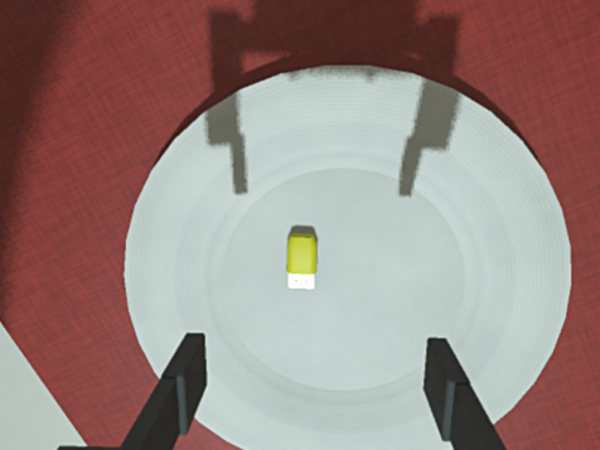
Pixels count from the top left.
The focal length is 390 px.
### What is the distance between the camera and the spot at 443,189?
21.0 cm

### Camera-to-spot at 253,35 range?
19.9 cm

### Identify the one closer to the camera: the spot at 535,214 or the spot at 518,380.
the spot at 535,214

### Camera-to-plug at pixel 301,260 range?
22.2 cm

### The plate at pixel 386,277 is how far from the camera?
23.2 cm

### Estimate how far from the lens the spot at 179,23 is.
19.9 cm

### What's the distance from my viewpoint to the spot at 124,105?
21.5 cm

